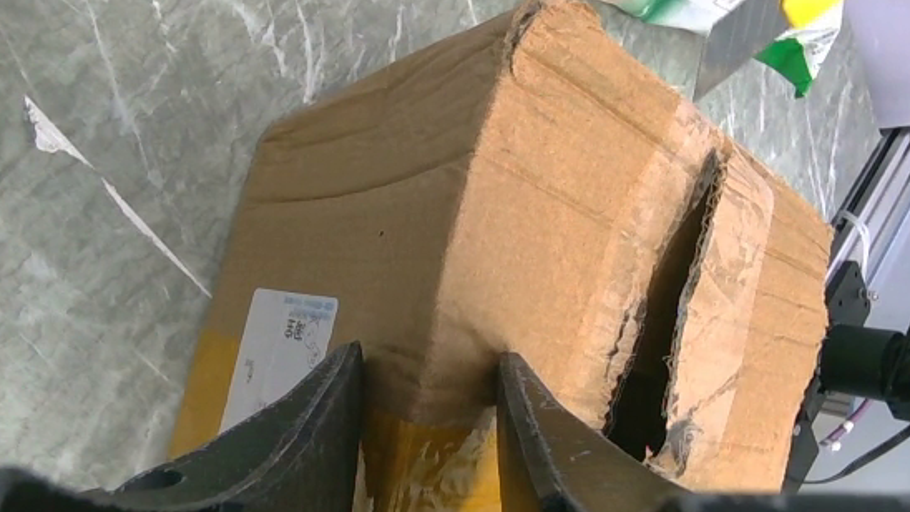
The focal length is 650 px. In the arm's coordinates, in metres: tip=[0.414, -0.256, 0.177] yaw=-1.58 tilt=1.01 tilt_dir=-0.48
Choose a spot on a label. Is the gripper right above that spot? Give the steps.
Label: pixel (288, 331)
Going straight down, the gripper lands at: (432, 363)
Error right in the picture ≈ -0.013 m
Error up in the picture ≈ 0.003 m
Picture right, in the arm's axes = (cos(yaw), sin(yaw)) = (cos(-1.58), sin(-1.58)) = (-0.009, -1.000)
Picture up, in the arm's axes = (-sin(yaw), cos(yaw)) = (1.000, -0.009)
Move = error right × picture right + error up × picture up = -0.013 × (-0.009, -1.000) + 0.003 × (1.000, -0.009) = (0.003, 0.013) m
New position = tip + move = (0.414, -0.256) + (0.003, 0.013) = (0.417, -0.243) m
Length of the move = √(0.003² + 0.013²) = 0.013 m
Lined up (within 0.02 m)? 0.013 < 0.02, so yes
